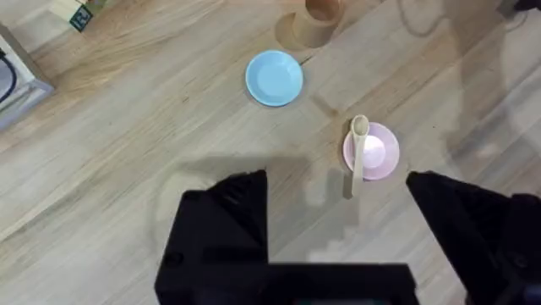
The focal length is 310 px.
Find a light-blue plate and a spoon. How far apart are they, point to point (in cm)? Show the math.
Light-blue plate: at (273, 69), depth: about 43.1 cm
Spoon: at (359, 126), depth: about 42.4 cm
Gap across the image: about 14.4 cm
Depth gap = 43.1 - 42.4 = 0.7 cm
Total distance = sqrt(gap across the image^2 + depth gap^2) = sqrt(14.4^2 + 0.7^2) = 14.4 cm
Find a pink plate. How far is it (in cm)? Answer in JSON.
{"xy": [382, 149], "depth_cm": 42.9}
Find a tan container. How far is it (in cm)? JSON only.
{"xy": [318, 16], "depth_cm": 40.7}
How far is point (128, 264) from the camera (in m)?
0.387
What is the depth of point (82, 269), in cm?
38.1
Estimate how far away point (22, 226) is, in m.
0.382
